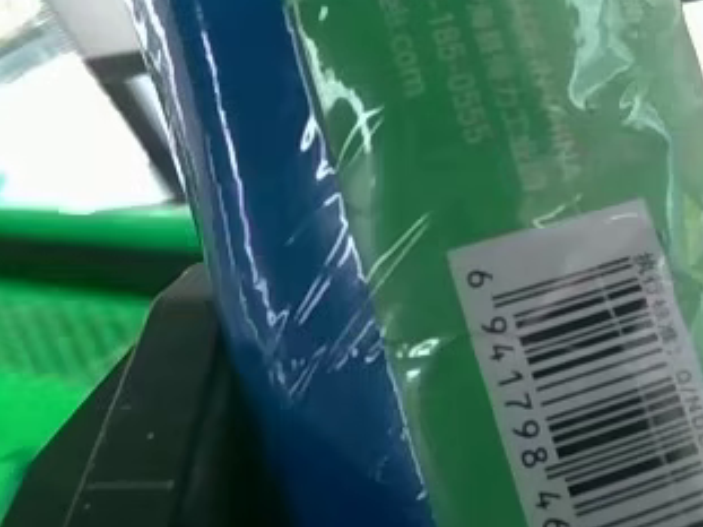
Prompt: Depth of the point at pixel (444,186) from the viewer in cm? A rough figure will do. Answer in a sentence.
Response: Seen from the camera, the point at pixel (444,186) lies at a depth of 6 cm.

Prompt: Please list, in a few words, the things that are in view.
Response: A plastic-wrapped blue and green package, a white barcode label, a dark gripper-like part, and a bright green surface.

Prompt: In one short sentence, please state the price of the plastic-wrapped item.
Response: The price of the plastic-wrapped item cannot be determined from the photo.

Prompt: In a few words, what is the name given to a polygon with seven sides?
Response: A heptagon.

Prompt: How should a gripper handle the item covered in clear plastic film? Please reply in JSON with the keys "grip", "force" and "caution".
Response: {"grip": "hold the body of the item rather than loose film", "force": "gentle but firm", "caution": "the smooth film may slip or tear"}

